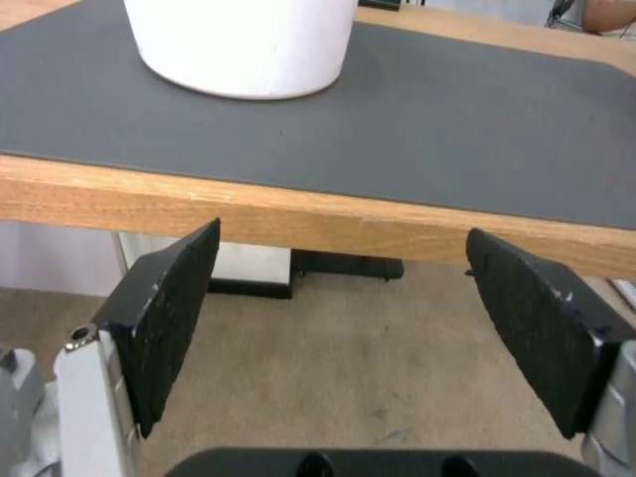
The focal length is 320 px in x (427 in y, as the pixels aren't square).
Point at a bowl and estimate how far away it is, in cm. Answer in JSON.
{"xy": [242, 44], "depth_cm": 21.7}
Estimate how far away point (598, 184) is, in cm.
23.4
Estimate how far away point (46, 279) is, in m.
1.10
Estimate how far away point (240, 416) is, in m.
0.87
